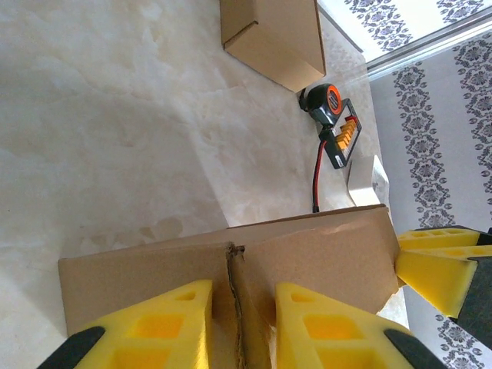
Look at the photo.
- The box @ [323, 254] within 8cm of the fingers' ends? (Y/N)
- Y
